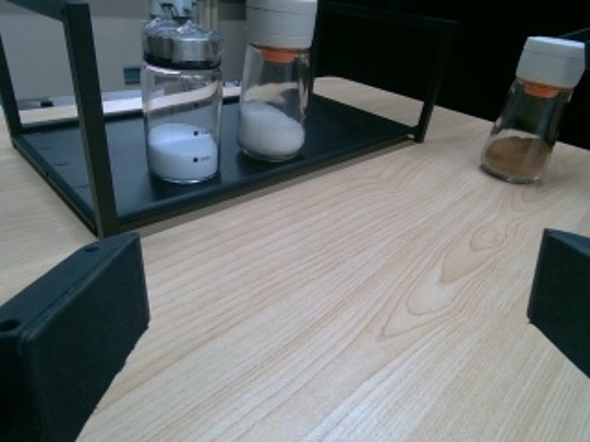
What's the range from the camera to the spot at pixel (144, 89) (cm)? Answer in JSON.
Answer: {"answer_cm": 31.2}
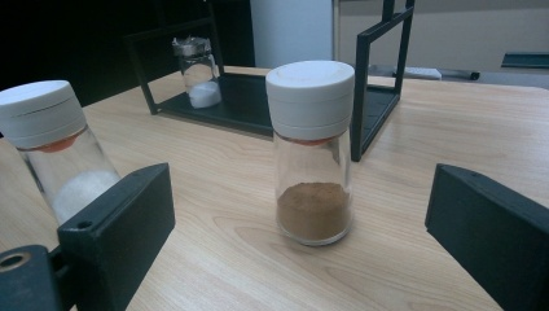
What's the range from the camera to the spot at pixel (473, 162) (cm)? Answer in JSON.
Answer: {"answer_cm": 32.9}
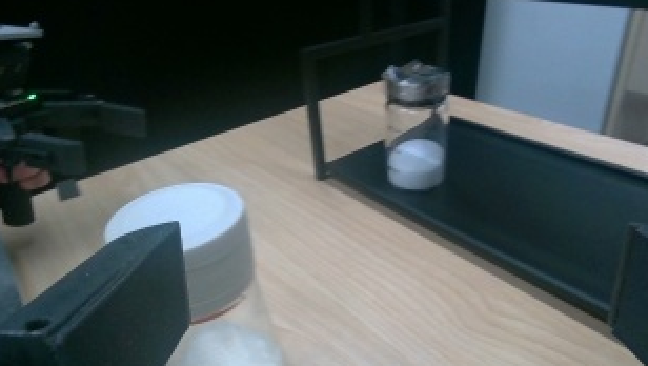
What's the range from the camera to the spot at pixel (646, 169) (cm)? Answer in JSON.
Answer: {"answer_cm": 46.2}
